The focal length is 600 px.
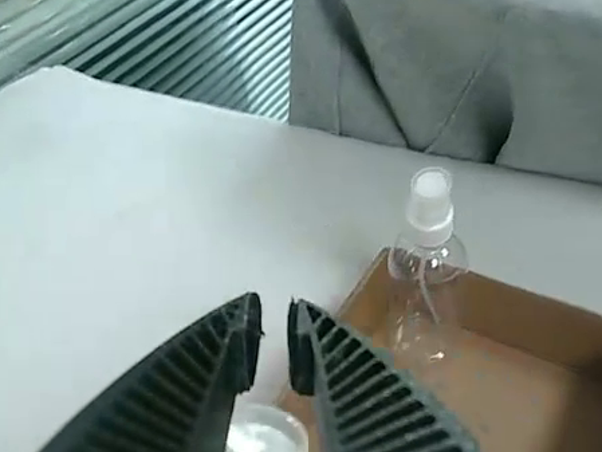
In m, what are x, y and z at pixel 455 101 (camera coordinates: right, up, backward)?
(0.135, 0.109, -0.534)

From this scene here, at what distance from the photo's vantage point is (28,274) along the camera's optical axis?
22.04 inches

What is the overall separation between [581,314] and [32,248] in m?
0.485

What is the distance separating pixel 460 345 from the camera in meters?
0.458

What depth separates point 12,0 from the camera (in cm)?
89.1

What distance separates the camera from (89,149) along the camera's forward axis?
0.720 m

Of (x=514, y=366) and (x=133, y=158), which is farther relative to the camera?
(x=133, y=158)

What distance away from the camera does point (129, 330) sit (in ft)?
1.632

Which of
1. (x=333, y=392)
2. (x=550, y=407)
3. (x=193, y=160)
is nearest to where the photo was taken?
(x=333, y=392)

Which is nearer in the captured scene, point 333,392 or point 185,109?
point 333,392

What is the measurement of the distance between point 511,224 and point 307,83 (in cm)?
24.9

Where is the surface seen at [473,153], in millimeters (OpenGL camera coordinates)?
(172, 72, -605)

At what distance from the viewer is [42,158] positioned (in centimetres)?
71.3

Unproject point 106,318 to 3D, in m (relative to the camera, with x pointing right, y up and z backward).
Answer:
(-0.164, -0.078, -0.509)

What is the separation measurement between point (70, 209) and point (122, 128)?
0.162 meters

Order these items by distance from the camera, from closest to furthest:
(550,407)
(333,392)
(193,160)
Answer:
(333,392), (550,407), (193,160)

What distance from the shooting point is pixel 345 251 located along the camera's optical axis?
543 mm

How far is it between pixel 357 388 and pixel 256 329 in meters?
0.032

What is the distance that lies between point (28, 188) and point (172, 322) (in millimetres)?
282

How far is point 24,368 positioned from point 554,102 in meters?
0.471

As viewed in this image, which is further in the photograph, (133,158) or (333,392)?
(133,158)

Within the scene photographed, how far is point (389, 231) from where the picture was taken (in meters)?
0.557

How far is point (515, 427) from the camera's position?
0.404m
